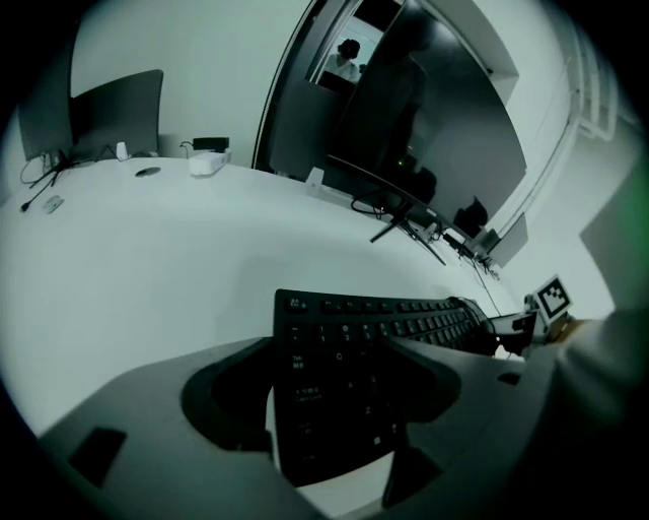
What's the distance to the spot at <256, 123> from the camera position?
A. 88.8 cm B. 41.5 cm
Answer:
B. 41.5 cm
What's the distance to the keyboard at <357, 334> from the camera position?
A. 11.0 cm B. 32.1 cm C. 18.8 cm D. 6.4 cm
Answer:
A. 11.0 cm
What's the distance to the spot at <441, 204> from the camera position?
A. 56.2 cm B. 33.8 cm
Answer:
B. 33.8 cm
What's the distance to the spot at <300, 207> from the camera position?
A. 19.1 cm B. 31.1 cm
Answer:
B. 31.1 cm
